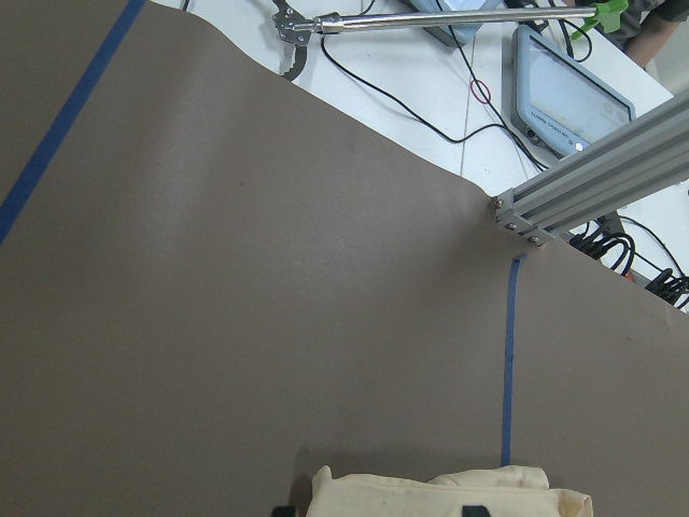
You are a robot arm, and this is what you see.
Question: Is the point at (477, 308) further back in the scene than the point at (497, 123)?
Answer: No

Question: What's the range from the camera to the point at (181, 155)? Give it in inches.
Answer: Around 14.1 in.

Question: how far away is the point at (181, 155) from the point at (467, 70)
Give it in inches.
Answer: The distance is about 21.8 in.

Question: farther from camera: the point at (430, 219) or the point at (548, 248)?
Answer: I think the point at (548, 248).

